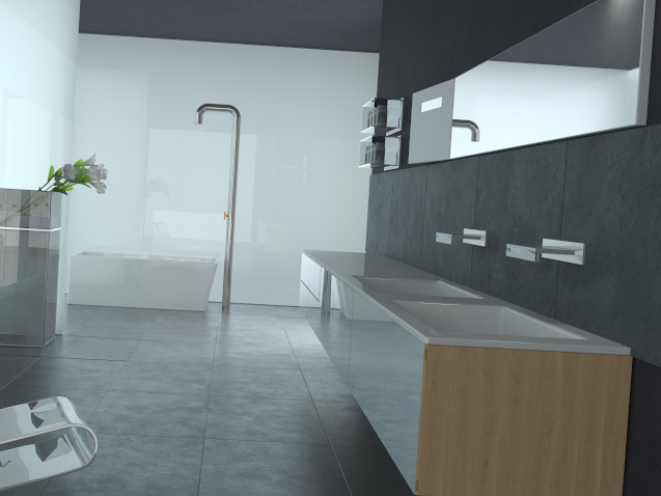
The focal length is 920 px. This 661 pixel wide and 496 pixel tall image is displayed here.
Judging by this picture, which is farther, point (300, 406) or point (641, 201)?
point (300, 406)

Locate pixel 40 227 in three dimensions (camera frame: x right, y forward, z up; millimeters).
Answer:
(-2742, 8553, 191)

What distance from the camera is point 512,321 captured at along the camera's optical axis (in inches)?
171

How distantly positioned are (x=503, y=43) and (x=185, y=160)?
8.66 meters

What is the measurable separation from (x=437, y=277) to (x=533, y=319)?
2.09 m

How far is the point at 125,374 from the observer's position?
7642mm

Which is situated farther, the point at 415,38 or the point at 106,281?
the point at 106,281

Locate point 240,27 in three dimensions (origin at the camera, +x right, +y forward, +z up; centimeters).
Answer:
(-119, 1204, 291)

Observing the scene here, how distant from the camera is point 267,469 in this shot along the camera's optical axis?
5230 mm

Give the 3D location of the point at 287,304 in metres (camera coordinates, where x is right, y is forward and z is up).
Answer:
(-0.63, 13.50, -0.83)

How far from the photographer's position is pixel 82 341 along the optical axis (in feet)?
29.9

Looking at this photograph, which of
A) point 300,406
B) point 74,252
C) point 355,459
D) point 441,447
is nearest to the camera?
point 441,447

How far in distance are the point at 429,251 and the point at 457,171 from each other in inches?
33.9

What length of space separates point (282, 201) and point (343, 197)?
0.90 metres

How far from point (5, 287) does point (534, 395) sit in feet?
21.3

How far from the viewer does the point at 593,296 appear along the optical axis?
366cm

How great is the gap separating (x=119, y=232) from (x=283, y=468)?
335 inches

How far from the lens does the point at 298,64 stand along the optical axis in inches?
525

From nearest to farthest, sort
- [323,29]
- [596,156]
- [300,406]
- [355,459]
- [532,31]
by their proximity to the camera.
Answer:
1. [596,156]
2. [532,31]
3. [355,459]
4. [300,406]
5. [323,29]

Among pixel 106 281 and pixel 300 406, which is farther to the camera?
pixel 106 281

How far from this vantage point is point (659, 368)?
10.3 ft

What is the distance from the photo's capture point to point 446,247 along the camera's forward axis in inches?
240

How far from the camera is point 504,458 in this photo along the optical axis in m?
3.27
